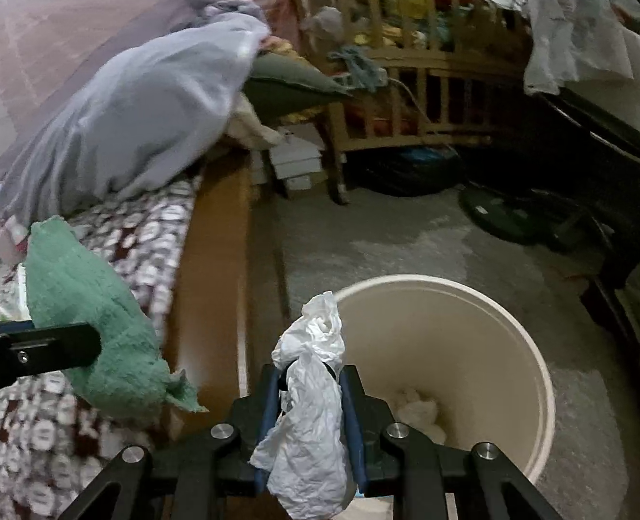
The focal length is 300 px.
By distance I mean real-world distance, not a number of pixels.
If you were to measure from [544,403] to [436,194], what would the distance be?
3.174 ft

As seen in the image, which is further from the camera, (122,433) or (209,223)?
(209,223)

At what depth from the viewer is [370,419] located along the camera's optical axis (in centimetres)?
7.6

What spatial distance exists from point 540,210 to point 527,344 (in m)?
0.91

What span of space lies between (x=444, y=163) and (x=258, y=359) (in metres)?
1.00

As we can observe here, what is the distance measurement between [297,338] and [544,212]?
3.772 ft

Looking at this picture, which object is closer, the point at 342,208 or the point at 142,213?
the point at 142,213

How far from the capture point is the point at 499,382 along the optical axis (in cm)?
27.6

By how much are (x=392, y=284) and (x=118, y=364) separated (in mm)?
266

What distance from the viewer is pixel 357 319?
0.32m

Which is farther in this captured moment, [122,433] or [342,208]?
[342,208]

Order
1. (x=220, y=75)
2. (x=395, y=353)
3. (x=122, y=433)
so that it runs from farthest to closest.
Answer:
1. (x=395, y=353)
2. (x=220, y=75)
3. (x=122, y=433)

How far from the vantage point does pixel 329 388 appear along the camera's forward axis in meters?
0.09

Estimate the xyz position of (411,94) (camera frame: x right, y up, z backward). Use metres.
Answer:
(0.286, 0.526, -0.795)

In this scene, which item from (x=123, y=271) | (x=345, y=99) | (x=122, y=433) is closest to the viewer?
(x=122, y=433)

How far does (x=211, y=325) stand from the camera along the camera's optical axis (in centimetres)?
20.2

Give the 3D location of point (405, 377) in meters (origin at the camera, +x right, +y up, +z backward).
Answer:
(0.129, -0.170, -0.402)

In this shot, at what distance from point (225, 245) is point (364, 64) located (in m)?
0.74

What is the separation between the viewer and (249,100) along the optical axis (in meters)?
0.36

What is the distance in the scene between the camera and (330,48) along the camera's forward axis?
0.70m

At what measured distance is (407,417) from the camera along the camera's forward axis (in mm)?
386

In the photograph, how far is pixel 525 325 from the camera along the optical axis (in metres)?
0.63

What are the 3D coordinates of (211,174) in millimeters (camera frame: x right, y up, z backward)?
(-149, 123, -385)
